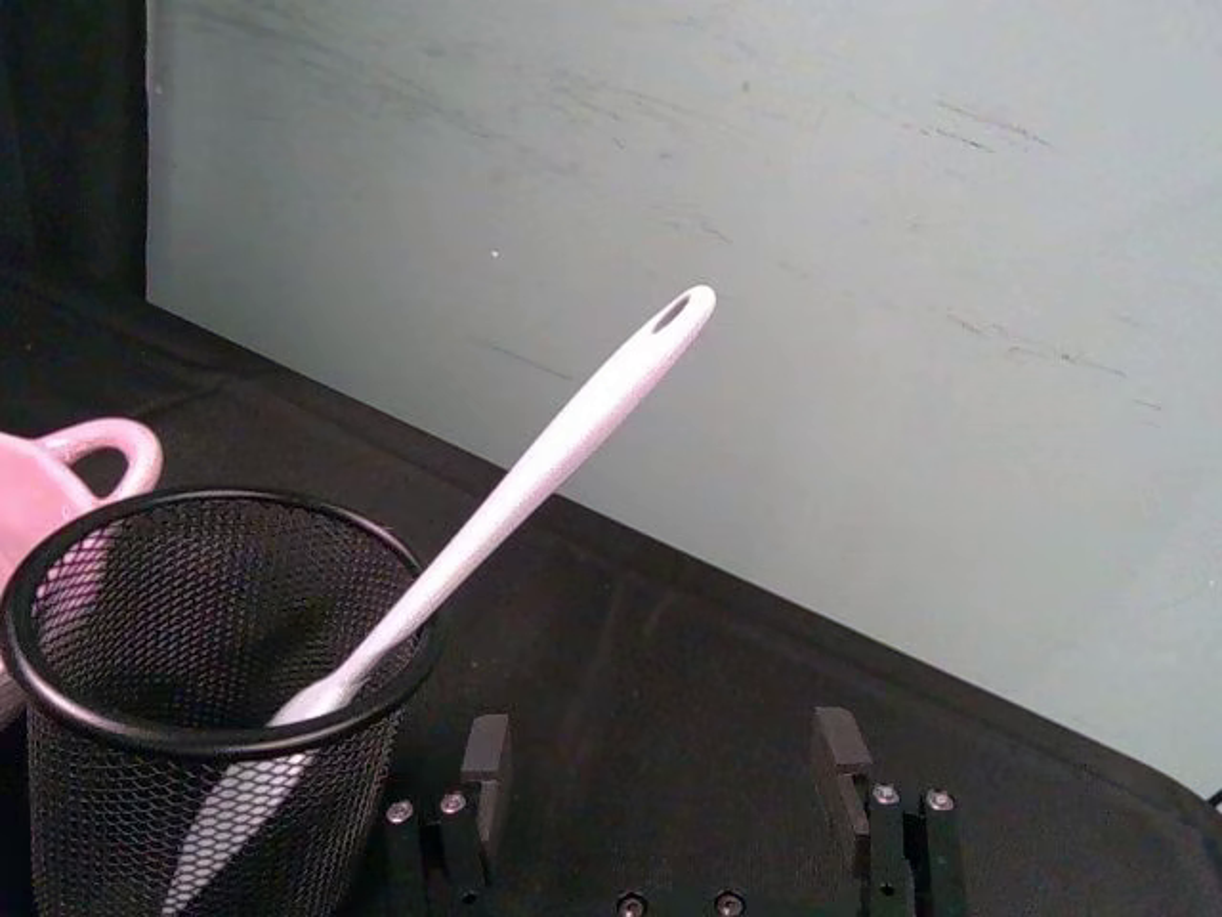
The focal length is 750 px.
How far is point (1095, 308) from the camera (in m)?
0.600
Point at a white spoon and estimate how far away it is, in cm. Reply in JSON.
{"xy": [249, 793], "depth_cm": 14.5}
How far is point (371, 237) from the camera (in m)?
0.771
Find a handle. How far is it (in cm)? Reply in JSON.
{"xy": [652, 352], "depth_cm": 16.4}
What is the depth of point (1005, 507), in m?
0.677
